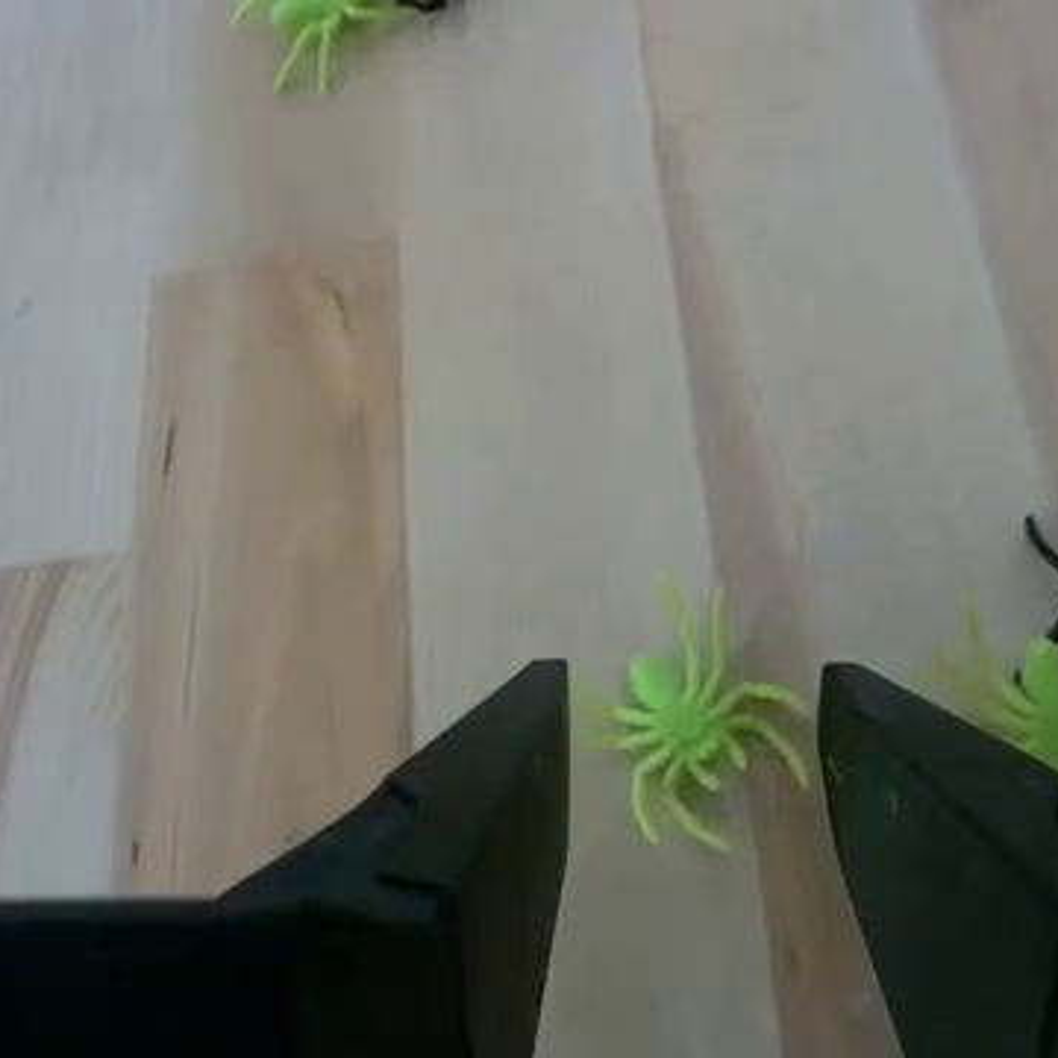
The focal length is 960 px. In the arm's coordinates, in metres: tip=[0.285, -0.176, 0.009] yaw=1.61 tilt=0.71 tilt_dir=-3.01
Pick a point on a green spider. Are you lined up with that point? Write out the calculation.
Green spider: at (683, 718)
Spot straight below the gripper: (699, 725)
Offset right in the picture ≈ -0.002 m
Offset up in the picture ≈ 0.000 m
Picture right, in the arm's axes = (cos(yaw), sin(yaw)) = (cos(1.61), sin(1.61)) = (-0.039, 0.999)
Picture up, in the arm's axes = (-sin(yaw), cos(yaw)) = (-0.999, -0.039)
Move = offset right × picture right + offset up × picture up = -0.002 × (-0.039, 0.999) + 0.000 × (-0.999, -0.039) = (0.000, -0.002) m
New position = tip + move = (0.285, -0.176) + (0.000, -0.002) = (0.285, -0.178) m
Length of the move = √(0.000² + (-0.002)²) = 0.002 m
Lined up (within 0.02 m)? 0.002 < 0.02, so yes
